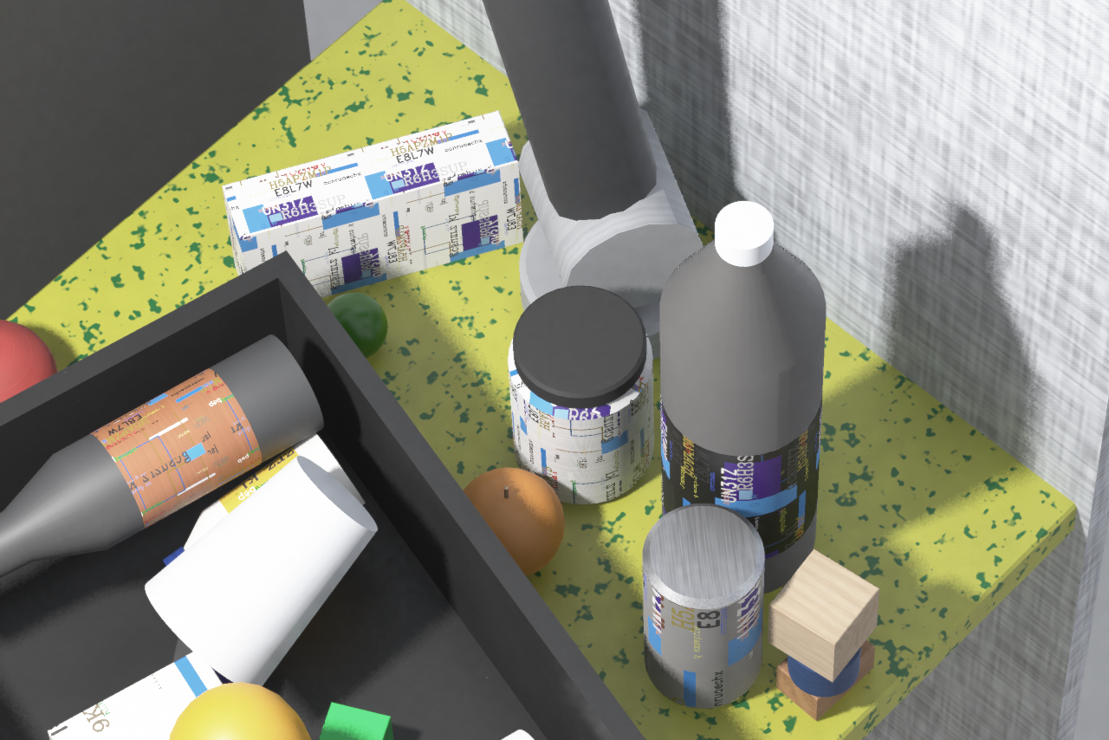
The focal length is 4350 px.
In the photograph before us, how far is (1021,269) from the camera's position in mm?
2360

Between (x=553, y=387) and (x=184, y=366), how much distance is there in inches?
8.52

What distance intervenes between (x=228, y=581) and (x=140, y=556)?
17.3 cm

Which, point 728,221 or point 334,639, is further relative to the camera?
point 334,639

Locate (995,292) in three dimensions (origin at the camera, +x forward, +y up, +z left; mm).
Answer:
(2399, 43, -243)

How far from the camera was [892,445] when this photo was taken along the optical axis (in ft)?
8.271

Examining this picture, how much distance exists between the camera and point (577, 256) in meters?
2.459

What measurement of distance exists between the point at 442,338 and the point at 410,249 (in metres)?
0.056

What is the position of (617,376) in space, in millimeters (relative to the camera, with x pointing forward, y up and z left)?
(2412, -4, -35)

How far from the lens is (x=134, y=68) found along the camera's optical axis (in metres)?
2.755

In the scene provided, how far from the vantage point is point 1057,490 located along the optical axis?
2.502 metres

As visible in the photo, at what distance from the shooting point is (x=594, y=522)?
249.9 cm

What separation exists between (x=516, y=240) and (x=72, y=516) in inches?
14.71

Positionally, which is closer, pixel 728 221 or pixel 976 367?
pixel 728 221

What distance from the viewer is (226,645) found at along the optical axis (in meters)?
2.331

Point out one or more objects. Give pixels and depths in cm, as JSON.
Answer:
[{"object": "cup", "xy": [262, 571], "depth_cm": 232.8}, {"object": "ball", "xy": [361, 321], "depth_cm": 253.2}]

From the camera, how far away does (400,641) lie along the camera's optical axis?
245.7 centimetres
